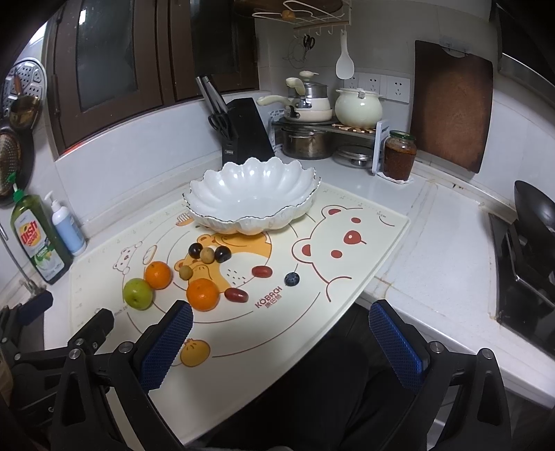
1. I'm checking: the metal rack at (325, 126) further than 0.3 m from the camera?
Yes.
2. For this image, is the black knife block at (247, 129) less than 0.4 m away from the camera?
No.
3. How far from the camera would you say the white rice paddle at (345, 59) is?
0.482 m.
